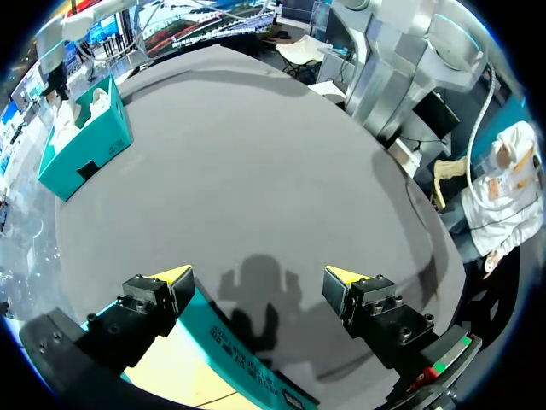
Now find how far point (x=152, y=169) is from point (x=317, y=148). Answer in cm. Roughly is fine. 40 centimetres
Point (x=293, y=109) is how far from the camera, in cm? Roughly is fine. 48 centimetres
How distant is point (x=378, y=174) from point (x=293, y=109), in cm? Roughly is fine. 30 centimetres
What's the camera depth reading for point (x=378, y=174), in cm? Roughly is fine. 41 centimetres
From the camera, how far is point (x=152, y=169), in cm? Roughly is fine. 35 centimetres
